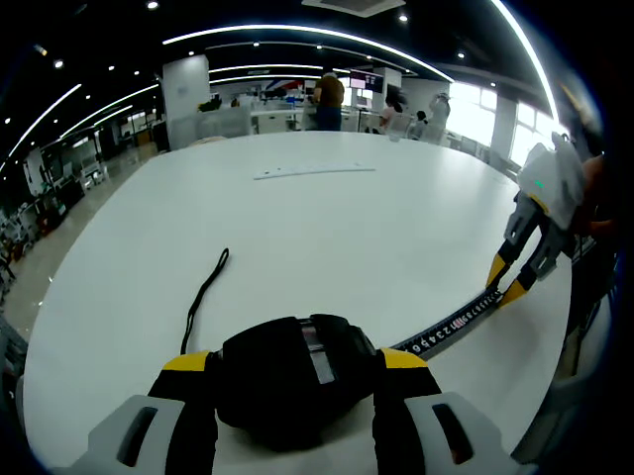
Prompt: How far back from the lens is the tape measure at pixel [293, 381]?
Response: 65 mm

Prompt: Which sits closer to the camera, the surface at [430, 238] or the surface at [327, 118], in this frame?
Response: The surface at [430, 238]

Prompt: How far is the tape measure at pixel [293, 381] to the surface at [422, 312]?
Response: 166 mm

Prompt: What distance is the surface at [334, 310] from the camera at?
Response: 183 mm

Prompt: How far does the surface at [440, 335] lie from the point of view of this shot?
Response: 148 mm

Prompt: How far off is the surface at [275, 199] from the surface at [327, 118]?
Response: 2748 mm

Prompt: Can you tell how far the surface at [422, 312] is from the camera?
Response: 178 mm

Prompt: how far is the surface at [430, 238] from the surface at [287, 99] in real life
Response: 5661 mm

